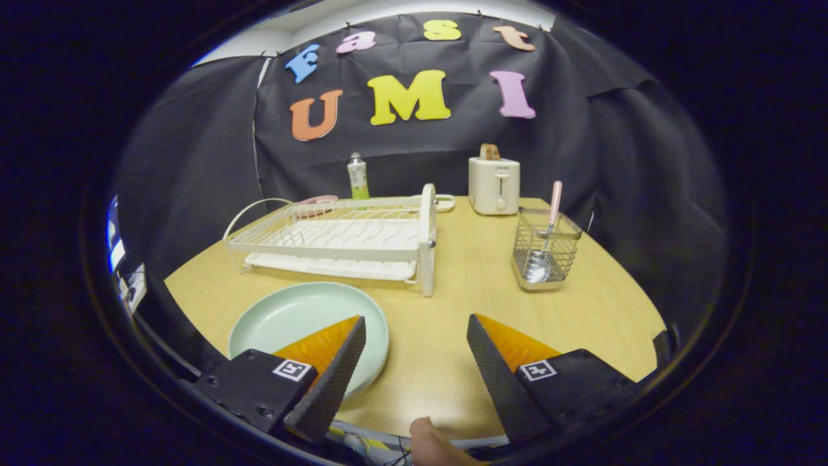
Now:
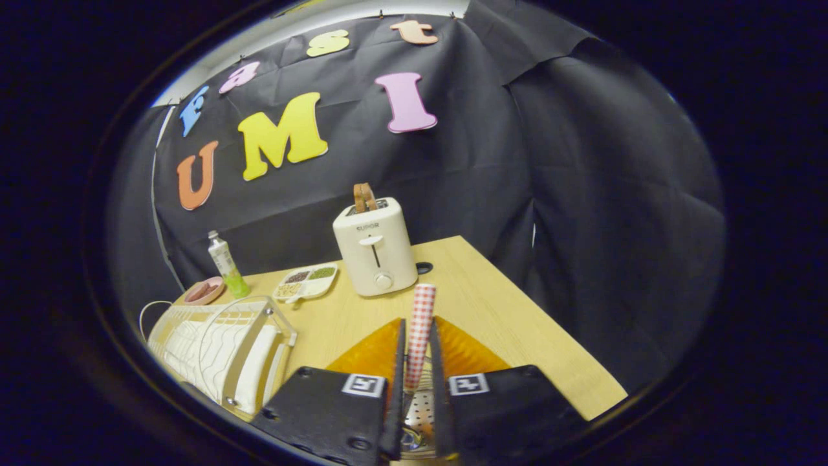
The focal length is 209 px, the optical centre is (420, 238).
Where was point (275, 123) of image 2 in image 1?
[406, 87]
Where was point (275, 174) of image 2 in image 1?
[400, 125]
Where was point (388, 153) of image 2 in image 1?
[497, 129]
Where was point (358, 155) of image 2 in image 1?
[476, 125]
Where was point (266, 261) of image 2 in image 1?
[380, 188]
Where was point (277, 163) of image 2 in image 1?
[405, 117]
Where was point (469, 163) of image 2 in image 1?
[554, 149]
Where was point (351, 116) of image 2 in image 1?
[470, 96]
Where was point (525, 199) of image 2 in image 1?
[588, 186]
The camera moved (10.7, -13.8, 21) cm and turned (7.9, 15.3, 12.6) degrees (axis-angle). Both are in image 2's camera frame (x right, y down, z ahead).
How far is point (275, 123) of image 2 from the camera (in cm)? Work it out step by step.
In image 1: (406, 87)
Lens distortion: too large to triangulate
Depth by eye ≈ 45.4 cm
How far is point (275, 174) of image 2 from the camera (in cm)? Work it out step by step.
In image 1: (400, 125)
Lens distortion: too large to triangulate
Depth by eye ≈ 51.6 cm
